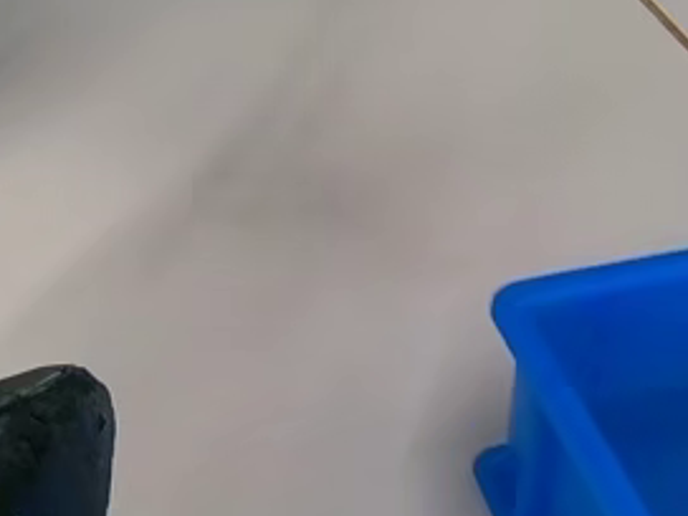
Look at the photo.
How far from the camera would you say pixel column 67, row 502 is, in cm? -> About 7.9 centimeters from the camera.
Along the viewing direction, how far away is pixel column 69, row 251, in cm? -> The camera is 42.1 centimeters from pixel column 69, row 251.
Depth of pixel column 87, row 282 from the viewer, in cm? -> Estimated at 40.7 centimeters.
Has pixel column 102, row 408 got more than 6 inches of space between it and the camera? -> no
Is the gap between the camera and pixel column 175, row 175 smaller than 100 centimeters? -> yes
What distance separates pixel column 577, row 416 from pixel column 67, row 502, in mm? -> Straight line: 179 millimeters.
